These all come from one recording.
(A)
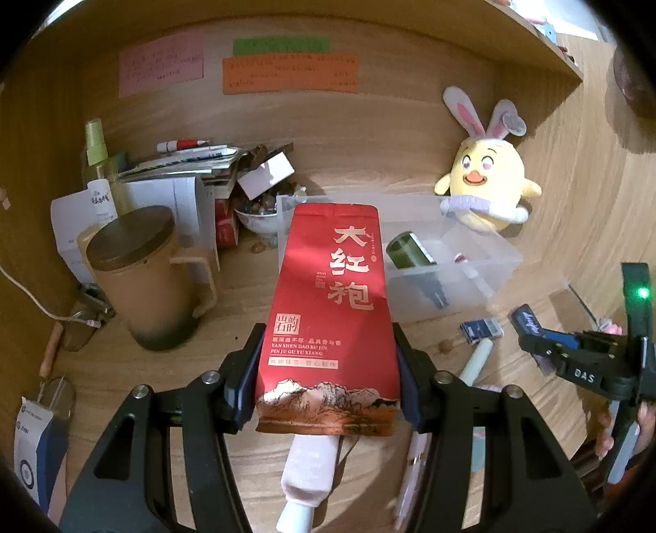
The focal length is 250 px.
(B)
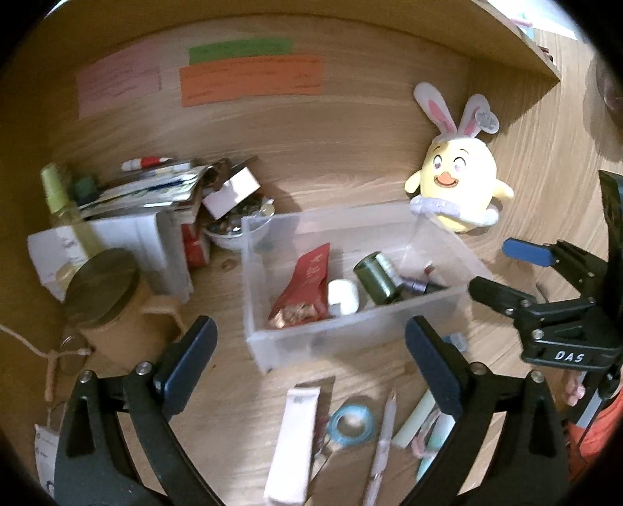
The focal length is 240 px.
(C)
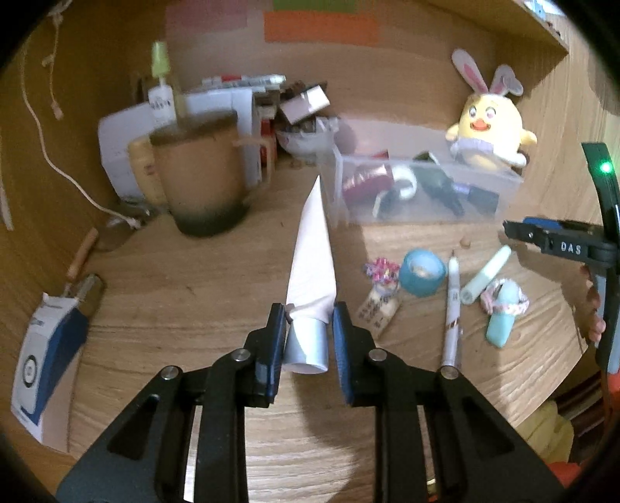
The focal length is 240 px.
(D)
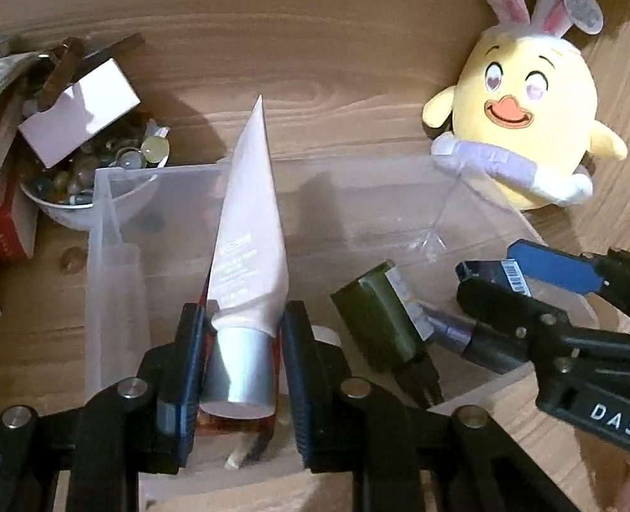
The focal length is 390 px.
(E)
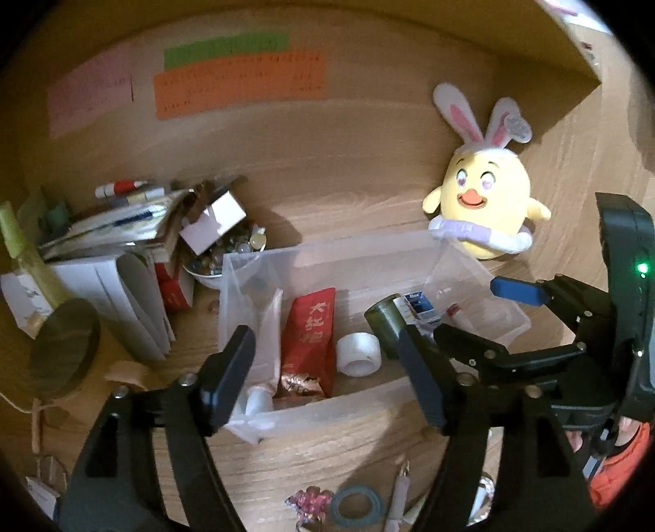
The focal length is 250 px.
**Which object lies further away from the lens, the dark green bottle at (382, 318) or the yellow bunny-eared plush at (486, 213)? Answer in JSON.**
{"answer": "yellow bunny-eared plush"}

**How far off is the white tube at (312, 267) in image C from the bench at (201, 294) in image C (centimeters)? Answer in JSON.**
{"answer_cm": 10.6}

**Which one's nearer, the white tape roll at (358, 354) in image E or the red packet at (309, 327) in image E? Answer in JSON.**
{"answer": "white tape roll"}

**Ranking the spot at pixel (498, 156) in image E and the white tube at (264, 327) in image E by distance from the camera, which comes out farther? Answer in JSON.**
{"answer": "spot at pixel (498, 156) in image E"}

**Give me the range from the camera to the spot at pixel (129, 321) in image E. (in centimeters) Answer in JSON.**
{"answer_cm": 17.0}

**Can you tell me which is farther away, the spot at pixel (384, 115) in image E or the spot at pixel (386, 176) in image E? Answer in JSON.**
{"answer": "spot at pixel (386, 176) in image E"}

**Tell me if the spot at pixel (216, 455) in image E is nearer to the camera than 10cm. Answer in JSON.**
{"answer": false}

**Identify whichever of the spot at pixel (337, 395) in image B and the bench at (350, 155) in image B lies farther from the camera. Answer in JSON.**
{"answer": "bench at (350, 155) in image B"}

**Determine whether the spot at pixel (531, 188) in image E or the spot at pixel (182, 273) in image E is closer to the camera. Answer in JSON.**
{"answer": "spot at pixel (182, 273) in image E"}

